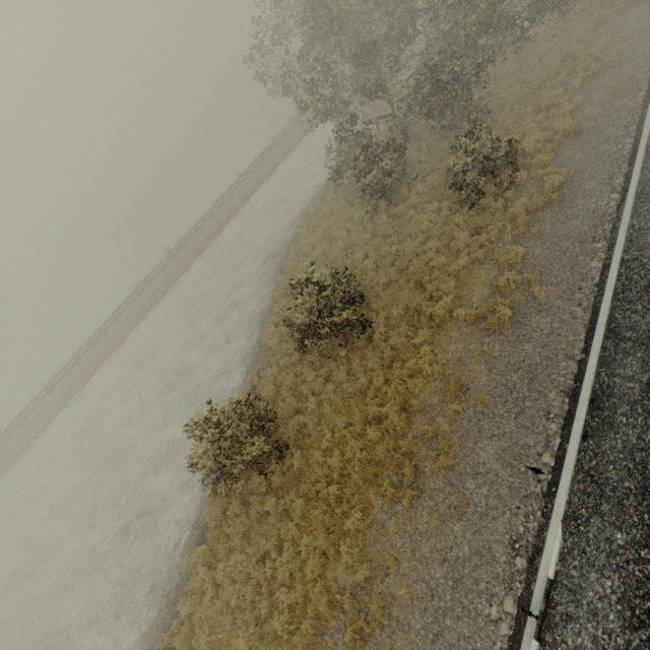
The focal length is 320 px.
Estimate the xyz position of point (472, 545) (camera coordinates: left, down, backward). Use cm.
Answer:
(-318, 476, -700)

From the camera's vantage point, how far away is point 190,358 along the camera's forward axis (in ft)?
62.6

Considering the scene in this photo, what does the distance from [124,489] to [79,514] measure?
9.91 feet

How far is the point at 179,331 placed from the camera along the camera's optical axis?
22031mm

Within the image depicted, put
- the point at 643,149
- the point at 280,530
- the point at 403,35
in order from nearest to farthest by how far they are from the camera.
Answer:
the point at 280,530 < the point at 643,149 < the point at 403,35

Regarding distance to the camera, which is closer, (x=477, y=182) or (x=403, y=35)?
(x=477, y=182)

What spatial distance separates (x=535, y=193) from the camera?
37.2 feet

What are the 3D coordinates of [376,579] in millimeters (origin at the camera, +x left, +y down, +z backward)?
(-1190, 5902, -7539)

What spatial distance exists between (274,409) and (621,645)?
9.79 metres

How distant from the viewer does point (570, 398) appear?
767 centimetres

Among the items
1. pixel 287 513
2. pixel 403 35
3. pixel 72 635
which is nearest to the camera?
pixel 287 513

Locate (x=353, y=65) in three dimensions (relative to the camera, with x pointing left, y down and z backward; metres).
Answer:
(-1.44, -12.91, -16.17)

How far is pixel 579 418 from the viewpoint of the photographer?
7246mm

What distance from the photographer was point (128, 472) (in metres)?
15.6

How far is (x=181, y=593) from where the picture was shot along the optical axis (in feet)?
33.2

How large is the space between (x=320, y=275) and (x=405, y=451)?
6.01 metres

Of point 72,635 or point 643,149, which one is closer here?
point 643,149

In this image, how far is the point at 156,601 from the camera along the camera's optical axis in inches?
413

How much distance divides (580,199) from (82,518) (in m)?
24.5

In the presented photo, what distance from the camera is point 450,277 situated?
11.8 meters

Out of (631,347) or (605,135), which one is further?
(605,135)
